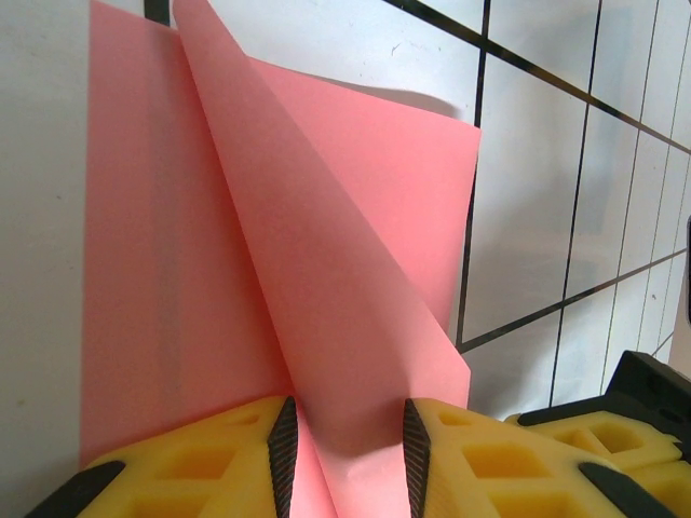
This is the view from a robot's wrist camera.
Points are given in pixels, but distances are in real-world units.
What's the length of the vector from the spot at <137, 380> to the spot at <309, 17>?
7.7 centimetres
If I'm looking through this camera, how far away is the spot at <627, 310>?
32.1 centimetres
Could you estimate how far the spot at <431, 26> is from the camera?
11.3 centimetres
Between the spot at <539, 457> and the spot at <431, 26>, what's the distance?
10.4 centimetres
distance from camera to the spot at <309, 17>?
8.6 centimetres
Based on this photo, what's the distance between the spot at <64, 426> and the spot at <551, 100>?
18.9 centimetres
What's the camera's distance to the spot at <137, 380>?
7.3 centimetres
